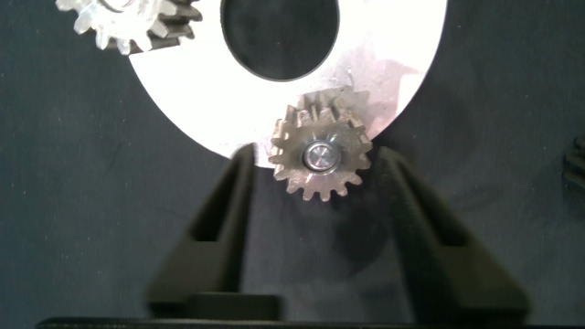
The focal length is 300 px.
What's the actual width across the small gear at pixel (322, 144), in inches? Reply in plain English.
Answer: To grasp the small gear at pixel (322, 144), the gripper must open about 1.6 inches.
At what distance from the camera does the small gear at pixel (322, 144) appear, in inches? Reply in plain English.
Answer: The small gear at pixel (322, 144) is at a depth of 4.7 inches.
